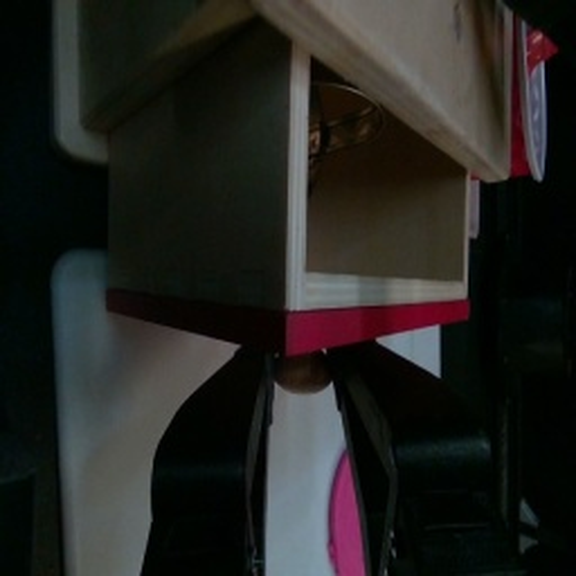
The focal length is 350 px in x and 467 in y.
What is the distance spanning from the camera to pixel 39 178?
0.116 meters

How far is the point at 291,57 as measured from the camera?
0.068 m

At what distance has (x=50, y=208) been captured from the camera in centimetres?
11.9

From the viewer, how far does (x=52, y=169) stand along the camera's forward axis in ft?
0.390

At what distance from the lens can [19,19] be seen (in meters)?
0.111

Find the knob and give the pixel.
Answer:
[295,370]

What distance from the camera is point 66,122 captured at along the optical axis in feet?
0.379

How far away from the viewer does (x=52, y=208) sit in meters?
0.119

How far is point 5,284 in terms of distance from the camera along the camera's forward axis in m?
0.111
